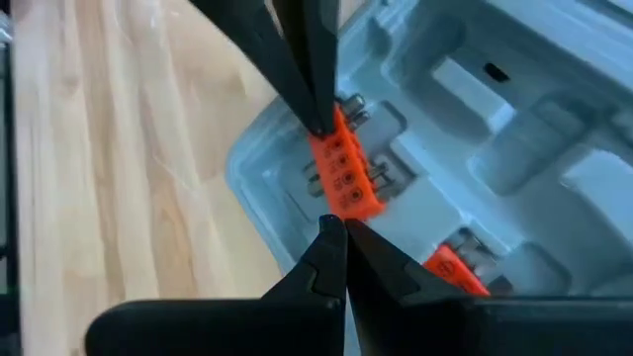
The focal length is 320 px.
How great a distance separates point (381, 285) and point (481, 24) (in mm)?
108

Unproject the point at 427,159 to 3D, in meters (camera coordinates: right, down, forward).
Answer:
(0.041, -0.007, 0.119)

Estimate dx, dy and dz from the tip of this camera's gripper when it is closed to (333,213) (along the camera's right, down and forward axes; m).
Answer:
(-0.004, -0.006, 0.009)

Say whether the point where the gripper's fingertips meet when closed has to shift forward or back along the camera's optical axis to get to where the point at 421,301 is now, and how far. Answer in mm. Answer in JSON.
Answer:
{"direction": "back", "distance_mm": 53}

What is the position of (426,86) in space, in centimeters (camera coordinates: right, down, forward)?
(4.4, -3.7, 12.7)

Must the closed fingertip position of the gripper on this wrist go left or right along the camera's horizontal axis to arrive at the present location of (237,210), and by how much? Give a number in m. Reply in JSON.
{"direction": "left", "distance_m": 0.051}

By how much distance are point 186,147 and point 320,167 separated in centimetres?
10.2

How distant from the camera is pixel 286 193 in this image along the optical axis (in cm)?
14.7

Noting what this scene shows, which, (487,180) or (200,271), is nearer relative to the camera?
(487,180)

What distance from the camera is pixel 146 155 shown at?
20.2 centimetres

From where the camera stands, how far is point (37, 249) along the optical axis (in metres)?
0.238

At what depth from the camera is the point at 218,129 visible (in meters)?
0.180

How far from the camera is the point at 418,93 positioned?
128 mm

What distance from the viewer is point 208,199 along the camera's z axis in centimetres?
17.5

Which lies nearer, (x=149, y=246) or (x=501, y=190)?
(x=501, y=190)

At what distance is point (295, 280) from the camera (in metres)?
0.064

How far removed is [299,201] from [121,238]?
131mm

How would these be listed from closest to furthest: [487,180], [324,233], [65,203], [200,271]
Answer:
[324,233] → [487,180] → [200,271] → [65,203]

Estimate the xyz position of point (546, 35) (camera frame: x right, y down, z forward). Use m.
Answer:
(0.074, -0.046, 0.102)

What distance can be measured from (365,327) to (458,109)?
0.277 feet

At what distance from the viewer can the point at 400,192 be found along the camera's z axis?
115 mm

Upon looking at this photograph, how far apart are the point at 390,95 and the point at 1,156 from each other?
0.346 m

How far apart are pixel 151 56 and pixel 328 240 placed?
20.1 cm

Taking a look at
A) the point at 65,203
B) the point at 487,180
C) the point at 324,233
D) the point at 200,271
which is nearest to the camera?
the point at 324,233

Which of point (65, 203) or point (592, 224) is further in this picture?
point (65, 203)

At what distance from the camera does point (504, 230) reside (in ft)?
0.345

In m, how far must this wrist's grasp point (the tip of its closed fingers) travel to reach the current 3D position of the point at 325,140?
0.038
